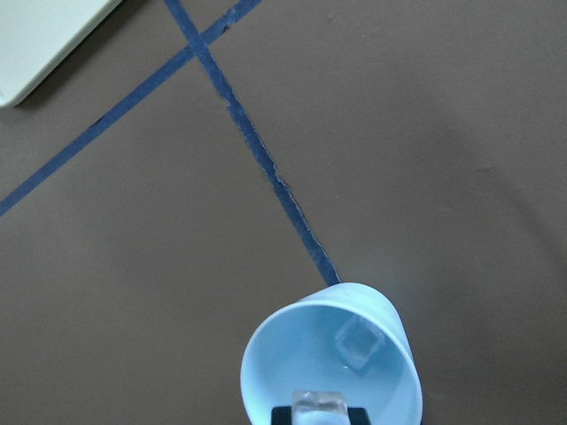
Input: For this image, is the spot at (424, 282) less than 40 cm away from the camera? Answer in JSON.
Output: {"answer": true}
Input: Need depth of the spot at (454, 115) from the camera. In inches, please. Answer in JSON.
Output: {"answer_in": 8.9}
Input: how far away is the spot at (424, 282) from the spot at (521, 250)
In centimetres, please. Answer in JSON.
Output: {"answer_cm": 5.3}
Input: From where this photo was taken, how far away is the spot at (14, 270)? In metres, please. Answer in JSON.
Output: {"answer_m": 0.331}
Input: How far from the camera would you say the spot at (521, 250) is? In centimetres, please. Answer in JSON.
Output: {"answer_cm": 22.1}
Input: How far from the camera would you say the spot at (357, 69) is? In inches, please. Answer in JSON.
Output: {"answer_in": 9.5}
